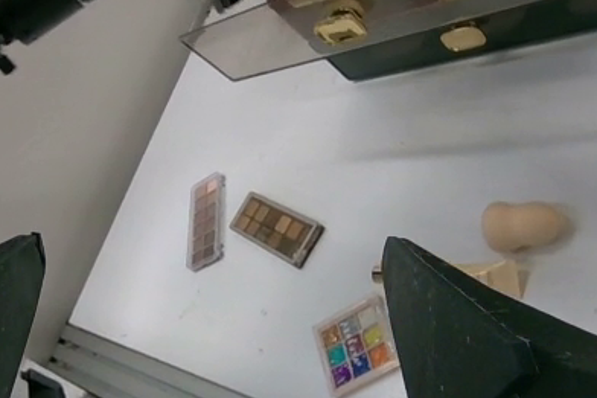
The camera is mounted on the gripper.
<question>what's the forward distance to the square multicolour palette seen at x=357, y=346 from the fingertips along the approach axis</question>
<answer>0.140 m</answer>
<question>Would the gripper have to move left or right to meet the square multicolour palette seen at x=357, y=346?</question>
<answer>Right</answer>
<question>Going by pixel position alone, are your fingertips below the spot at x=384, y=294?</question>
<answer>No</answer>
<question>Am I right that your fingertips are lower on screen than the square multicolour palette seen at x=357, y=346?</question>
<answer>No</answer>
